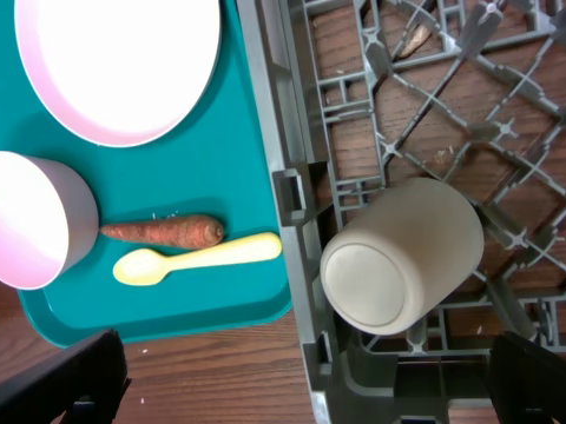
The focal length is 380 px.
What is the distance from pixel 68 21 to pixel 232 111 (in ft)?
0.541

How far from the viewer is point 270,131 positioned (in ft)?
0.635

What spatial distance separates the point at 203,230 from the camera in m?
0.303

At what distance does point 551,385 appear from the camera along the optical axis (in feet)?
0.226

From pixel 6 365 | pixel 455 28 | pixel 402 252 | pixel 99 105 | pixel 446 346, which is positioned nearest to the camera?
pixel 402 252

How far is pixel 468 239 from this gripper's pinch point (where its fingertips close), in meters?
0.149

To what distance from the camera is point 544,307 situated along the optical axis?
9.50 inches

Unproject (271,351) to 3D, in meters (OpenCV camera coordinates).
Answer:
(-0.009, 0.123, 0.337)

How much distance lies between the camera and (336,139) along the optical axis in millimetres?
283

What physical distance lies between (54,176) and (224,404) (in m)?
0.254

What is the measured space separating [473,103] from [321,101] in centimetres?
10.2

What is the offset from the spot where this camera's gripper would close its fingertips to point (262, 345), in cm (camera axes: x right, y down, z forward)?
(-2.3, 8.4, 24.5)

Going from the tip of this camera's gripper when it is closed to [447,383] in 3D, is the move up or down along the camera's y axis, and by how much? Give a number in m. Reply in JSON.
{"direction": "down", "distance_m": 0.077}

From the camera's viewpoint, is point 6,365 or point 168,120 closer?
point 168,120

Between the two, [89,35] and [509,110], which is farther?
[89,35]

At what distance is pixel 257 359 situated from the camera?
1.127 ft

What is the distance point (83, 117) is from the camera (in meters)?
0.336

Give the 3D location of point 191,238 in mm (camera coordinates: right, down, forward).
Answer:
(-71, 21, 307)

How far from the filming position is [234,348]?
35.0 centimetres

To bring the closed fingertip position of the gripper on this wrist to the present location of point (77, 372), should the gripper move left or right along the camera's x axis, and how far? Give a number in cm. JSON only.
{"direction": "left", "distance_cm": 4.7}

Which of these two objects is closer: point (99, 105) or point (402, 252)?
point (402, 252)

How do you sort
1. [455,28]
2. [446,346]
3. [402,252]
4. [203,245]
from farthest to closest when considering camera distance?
1. [203,245]
2. [446,346]
3. [455,28]
4. [402,252]

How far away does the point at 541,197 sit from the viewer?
0.244 metres

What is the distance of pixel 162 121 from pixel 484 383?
301mm

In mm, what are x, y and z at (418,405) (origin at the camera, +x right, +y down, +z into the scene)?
(82, 118, 228)

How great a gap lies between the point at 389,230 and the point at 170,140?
216 mm

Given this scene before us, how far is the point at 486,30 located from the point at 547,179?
0.110m
